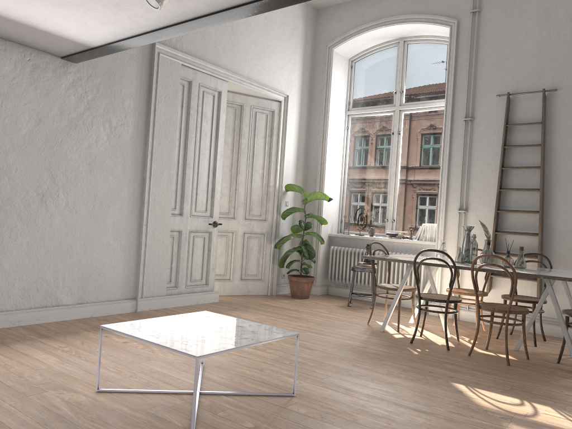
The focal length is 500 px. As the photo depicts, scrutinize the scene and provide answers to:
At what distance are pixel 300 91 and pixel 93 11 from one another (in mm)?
4373

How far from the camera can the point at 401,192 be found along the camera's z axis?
23.9 feet

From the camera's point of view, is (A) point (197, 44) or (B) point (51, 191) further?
(A) point (197, 44)

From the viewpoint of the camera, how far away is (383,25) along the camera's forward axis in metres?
7.02

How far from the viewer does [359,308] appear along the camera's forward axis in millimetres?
6538

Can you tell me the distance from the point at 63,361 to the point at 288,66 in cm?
524

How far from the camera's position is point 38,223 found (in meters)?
4.51

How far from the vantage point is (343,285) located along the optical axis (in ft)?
24.8

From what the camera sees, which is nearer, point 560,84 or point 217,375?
point 217,375

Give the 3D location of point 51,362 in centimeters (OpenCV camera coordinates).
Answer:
(-162, 99, 343)

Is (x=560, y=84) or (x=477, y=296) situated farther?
(x=560, y=84)

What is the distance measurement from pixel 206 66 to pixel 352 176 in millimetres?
2950

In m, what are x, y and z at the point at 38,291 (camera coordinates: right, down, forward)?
(-2.27, 0.67, 4.53)

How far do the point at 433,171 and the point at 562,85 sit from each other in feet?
6.35

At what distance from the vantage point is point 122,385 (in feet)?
10.1

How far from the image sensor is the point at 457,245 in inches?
245

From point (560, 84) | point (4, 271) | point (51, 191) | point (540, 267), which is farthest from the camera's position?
point (560, 84)

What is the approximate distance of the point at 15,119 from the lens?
4.30m

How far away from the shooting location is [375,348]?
4.45m

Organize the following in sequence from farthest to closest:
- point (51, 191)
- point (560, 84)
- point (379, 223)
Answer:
point (379, 223) → point (560, 84) → point (51, 191)

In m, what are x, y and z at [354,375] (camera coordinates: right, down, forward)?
(0.50, 1.14, 3.59)

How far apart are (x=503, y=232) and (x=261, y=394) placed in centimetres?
399

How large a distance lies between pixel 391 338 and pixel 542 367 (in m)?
1.32
